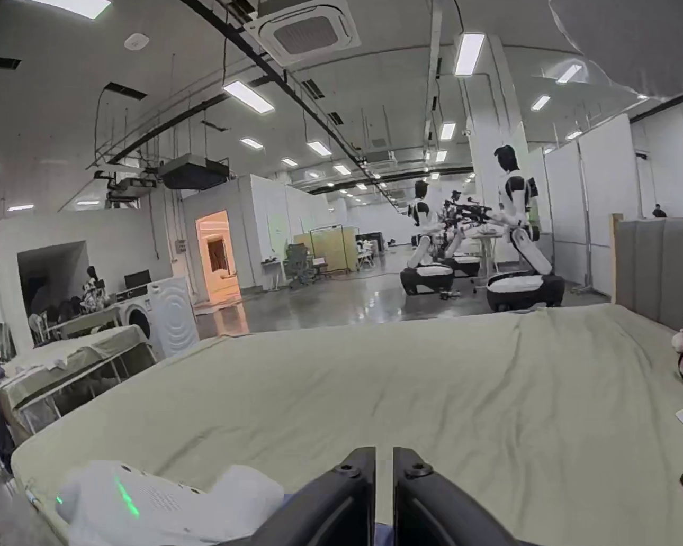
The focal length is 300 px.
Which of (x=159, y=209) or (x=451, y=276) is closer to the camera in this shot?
(x=451, y=276)

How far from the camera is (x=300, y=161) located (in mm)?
8231

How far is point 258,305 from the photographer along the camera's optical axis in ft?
19.120

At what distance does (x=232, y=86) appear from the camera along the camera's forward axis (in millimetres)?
3751

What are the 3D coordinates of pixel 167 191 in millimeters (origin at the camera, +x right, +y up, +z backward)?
(-4739, 2350, -7267)

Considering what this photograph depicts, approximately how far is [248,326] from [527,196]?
12.623ft

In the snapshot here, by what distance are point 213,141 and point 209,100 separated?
3863mm

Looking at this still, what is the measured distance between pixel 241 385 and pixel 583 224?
11.969 ft

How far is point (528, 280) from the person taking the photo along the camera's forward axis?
223.8cm

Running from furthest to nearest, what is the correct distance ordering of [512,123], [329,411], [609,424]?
[512,123] → [329,411] → [609,424]

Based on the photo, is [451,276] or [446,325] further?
[451,276]

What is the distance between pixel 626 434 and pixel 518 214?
2299mm

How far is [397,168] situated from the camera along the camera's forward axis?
27.041ft

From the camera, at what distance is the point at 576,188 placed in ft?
8.845

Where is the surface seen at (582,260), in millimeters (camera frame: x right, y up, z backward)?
(2757, 272, -2743)

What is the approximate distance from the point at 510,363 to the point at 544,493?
1.371 feet

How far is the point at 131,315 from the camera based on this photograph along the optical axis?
2616mm

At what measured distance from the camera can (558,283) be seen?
6.979ft

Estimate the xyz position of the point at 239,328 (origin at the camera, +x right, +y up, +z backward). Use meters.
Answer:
(-1.498, -0.758, -4.197)

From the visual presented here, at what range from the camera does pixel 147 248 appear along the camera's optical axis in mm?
7146

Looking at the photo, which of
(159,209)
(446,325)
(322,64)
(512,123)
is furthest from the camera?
(159,209)

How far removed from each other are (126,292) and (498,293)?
353.7cm

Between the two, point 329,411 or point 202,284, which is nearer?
point 329,411
